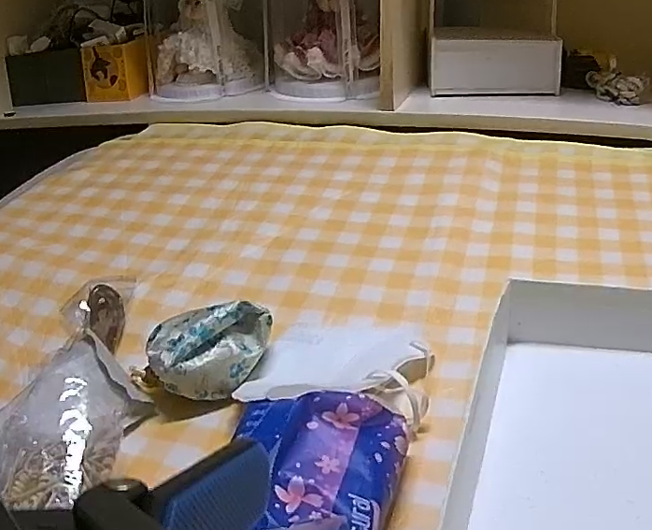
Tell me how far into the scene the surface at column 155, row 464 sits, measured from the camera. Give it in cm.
That's 41.9 cm.

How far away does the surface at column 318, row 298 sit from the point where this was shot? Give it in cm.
Approximately 56.1 cm.

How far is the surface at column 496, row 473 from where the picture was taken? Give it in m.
Somewhere near 0.382 m.

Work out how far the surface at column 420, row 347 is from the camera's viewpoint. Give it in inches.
Looks like 19.0 in.

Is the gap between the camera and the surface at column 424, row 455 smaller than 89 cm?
yes

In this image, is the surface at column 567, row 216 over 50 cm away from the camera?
yes

